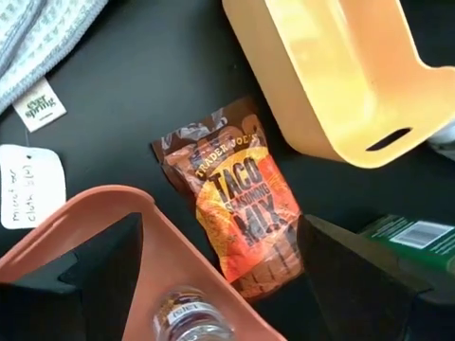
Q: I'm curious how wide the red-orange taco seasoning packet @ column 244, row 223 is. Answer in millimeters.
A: Around 65 millimeters.
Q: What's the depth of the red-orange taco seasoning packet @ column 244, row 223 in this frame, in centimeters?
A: Around 20.1 centimeters.
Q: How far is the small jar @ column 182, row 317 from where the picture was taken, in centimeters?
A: Around 17.0 centimeters.
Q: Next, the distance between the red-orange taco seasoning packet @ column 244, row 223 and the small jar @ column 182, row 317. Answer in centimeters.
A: Around 7.0 centimeters.
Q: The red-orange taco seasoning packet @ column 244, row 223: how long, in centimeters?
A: Around 12.2 centimeters.
